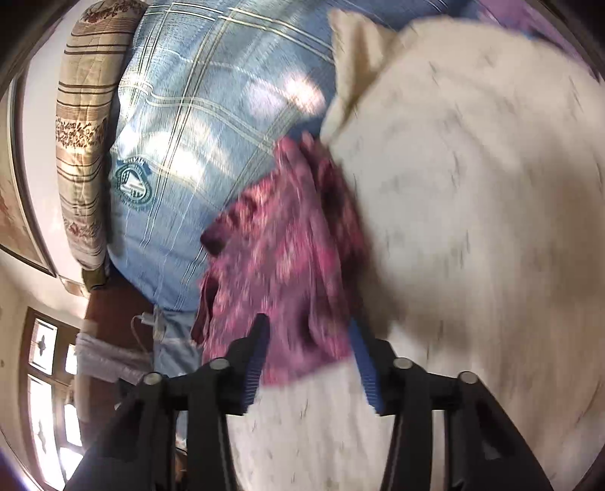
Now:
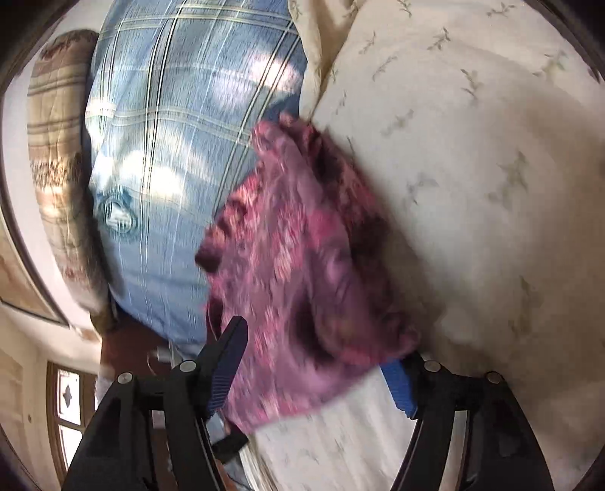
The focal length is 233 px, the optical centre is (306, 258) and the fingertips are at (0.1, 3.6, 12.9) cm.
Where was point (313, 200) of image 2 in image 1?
[321, 235]
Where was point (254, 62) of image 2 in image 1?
[290, 79]
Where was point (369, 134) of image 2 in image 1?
[371, 182]
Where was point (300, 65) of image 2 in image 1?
[329, 94]
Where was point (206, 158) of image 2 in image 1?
[229, 154]
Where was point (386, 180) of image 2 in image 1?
[374, 224]
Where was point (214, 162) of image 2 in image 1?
[235, 159]
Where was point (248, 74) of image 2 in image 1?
[282, 89]
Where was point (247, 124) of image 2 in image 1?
[272, 133]
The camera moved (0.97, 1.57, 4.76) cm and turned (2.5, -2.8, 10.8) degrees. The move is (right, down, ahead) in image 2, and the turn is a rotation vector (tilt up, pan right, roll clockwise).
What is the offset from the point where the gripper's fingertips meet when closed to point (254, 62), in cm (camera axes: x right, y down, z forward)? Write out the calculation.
In image 1: (290, 79)
Lens distortion: too large to triangulate
Estimated depth ≈ 17.9 cm
Right of the camera ≈ -5.6 cm
Down from the camera ≈ -21.3 cm
From the fingertips = (right, down, depth) − fingertips = (-5.6, -21.3, 17.9) − (0.1, 3.6, 12.9) = (-5.7, -24.9, 5.0) cm
Would closing now pinch that exact spot? no
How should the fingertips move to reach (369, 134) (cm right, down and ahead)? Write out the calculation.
In image 1: (371, 182)
Lens distortion: too large to triangulate
Estimated depth ≈ 12.9 cm
Right of the camera ≈ 4.0 cm
Down from the camera ≈ -7.9 cm
From the fingertips = (right, down, depth) − fingertips = (4.0, -7.9, 12.9) − (0.1, 3.6, 12.9) = (3.9, -11.5, 0.0) cm
Would closing now pinch that exact spot? no
